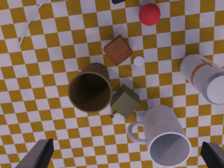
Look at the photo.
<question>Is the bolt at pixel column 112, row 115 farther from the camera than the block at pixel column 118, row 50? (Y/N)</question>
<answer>Y</answer>
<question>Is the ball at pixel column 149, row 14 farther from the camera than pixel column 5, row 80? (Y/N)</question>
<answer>N</answer>
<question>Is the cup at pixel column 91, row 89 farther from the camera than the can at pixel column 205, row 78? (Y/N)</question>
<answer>Y</answer>
